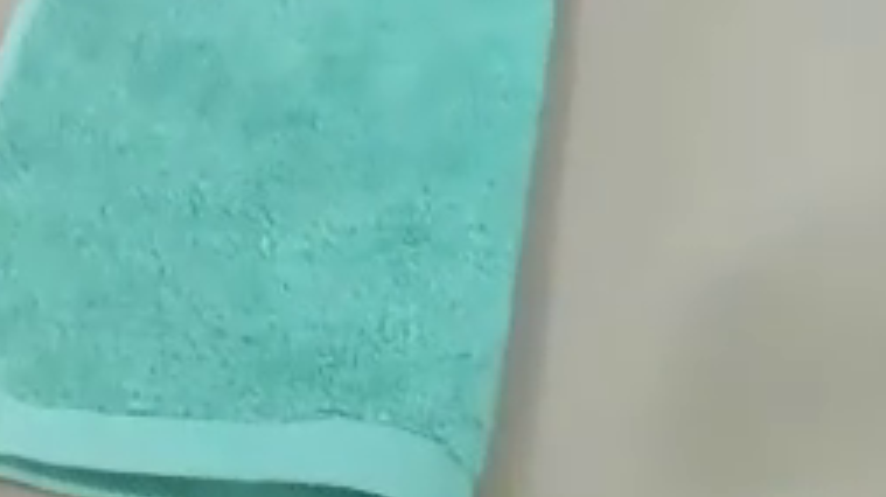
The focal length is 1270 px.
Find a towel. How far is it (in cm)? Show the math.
Pixel: (246, 92)
Endpoints: (4, 38), (542, 135)
Size in the image = √((542 − 4)² + (135 − 38)²) = 547 px
True size ≈ 17.8 cm
Distance = focal length × true size / size in the image = 1270 × 17.8 / 547 = 41.3 cm
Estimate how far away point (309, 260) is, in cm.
35.7
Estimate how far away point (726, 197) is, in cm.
39.4
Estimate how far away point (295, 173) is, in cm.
37.6
